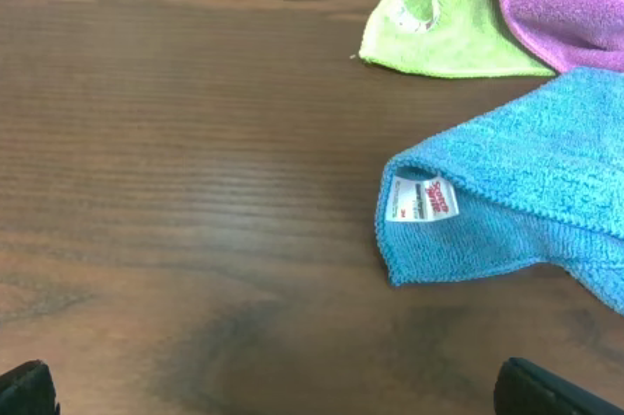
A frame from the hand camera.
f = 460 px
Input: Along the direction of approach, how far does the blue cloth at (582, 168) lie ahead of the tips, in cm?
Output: 11.8cm
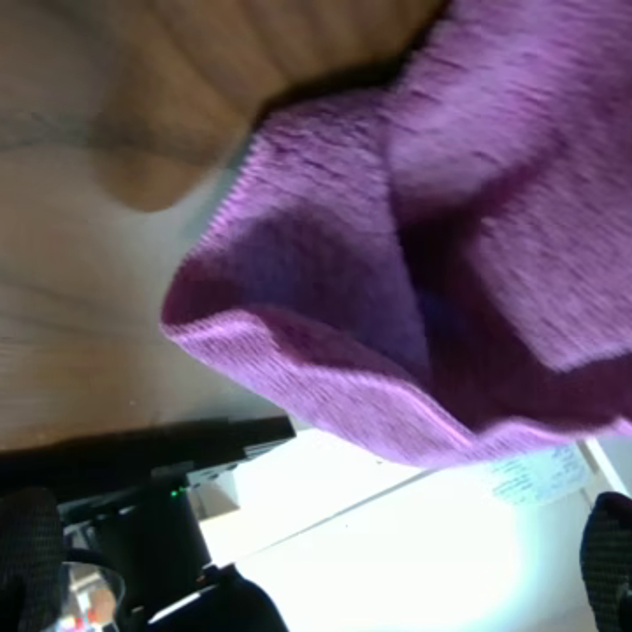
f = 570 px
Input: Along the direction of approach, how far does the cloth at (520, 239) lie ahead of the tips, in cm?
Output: 6.5cm
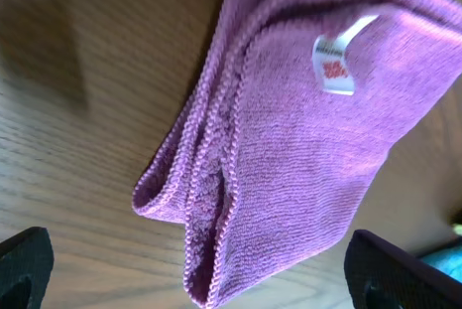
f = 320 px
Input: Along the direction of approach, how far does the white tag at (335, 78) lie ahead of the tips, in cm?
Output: 7.6cm
